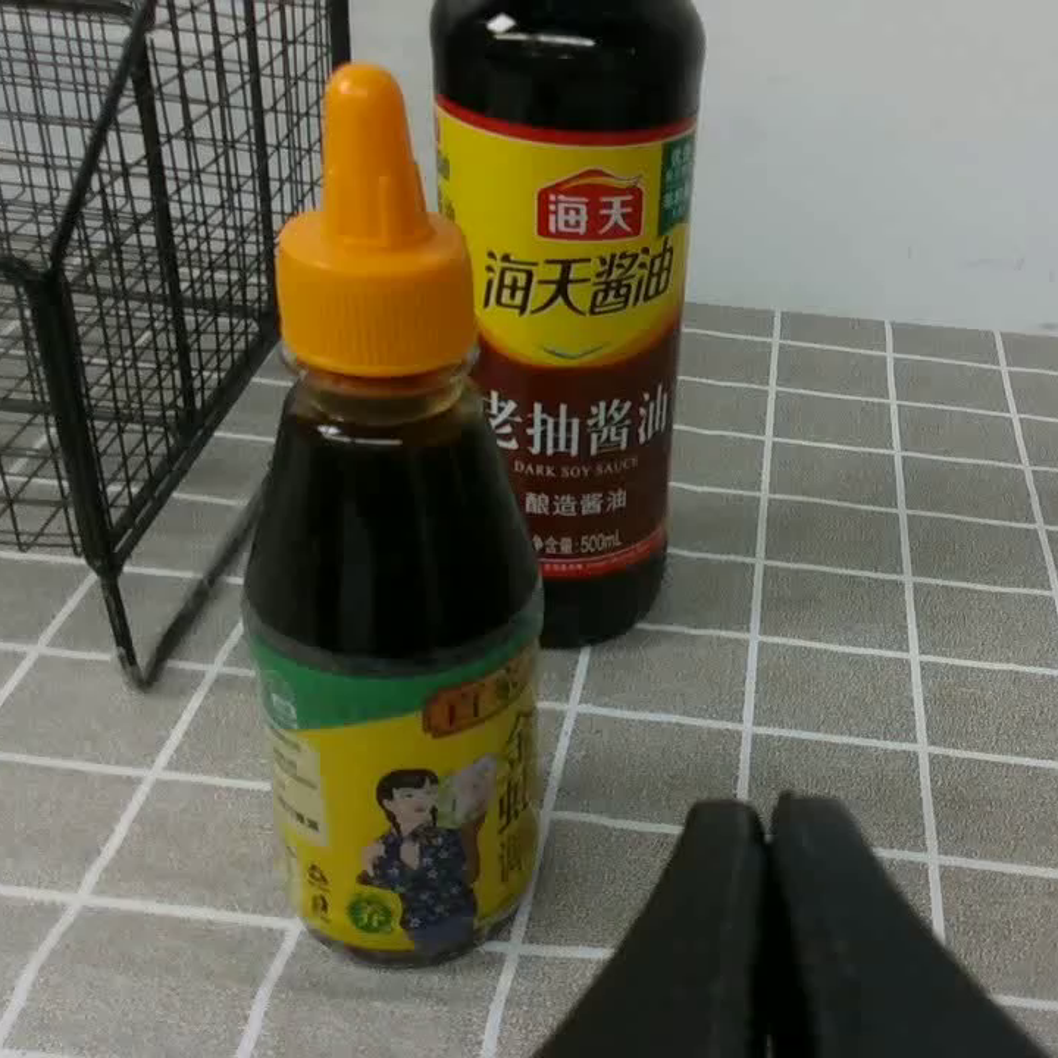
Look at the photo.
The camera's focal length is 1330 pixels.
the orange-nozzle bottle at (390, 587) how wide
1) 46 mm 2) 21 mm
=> 1
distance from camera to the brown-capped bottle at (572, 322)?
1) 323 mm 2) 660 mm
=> 1
